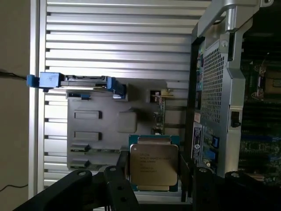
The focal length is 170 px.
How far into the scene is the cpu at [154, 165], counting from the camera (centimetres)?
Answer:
It's roughly 13.4 cm from the lens.
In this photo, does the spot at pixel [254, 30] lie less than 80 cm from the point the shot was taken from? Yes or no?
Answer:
yes
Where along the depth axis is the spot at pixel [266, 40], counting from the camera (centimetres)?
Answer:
Maybe 35.1 cm.
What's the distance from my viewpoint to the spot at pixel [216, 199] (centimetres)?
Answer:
7.4 cm or so.
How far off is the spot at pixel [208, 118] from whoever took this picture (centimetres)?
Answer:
Around 28.1 cm.
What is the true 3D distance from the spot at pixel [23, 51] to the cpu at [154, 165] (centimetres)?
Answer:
Estimated: 145.3 cm.
